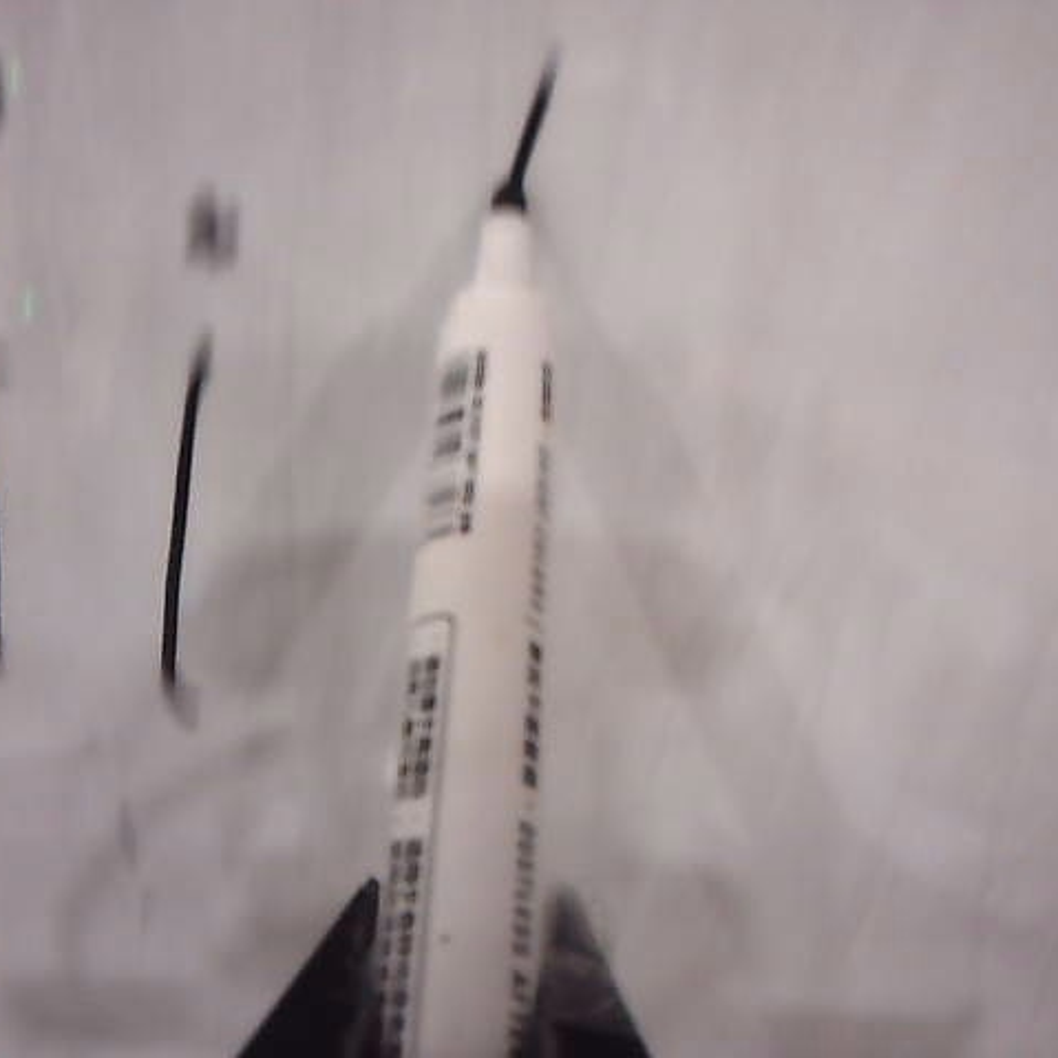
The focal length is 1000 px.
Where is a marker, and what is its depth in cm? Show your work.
Pixel: (475, 639)
Edges: (414, 560), (546, 566)
Apparent size = sqrt((546 - 414)^2 + (566 - 560)^2) = 132 px
Real size ≈ 1.3 cm
Depth = focal length * real size / apparent size = 1000 * 1.3 / 132 = 9.8 cm
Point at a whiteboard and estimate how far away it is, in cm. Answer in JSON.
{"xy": [891, 484], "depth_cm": 14.9}
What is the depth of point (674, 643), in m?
0.159
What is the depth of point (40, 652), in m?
0.162
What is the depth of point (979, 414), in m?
0.145
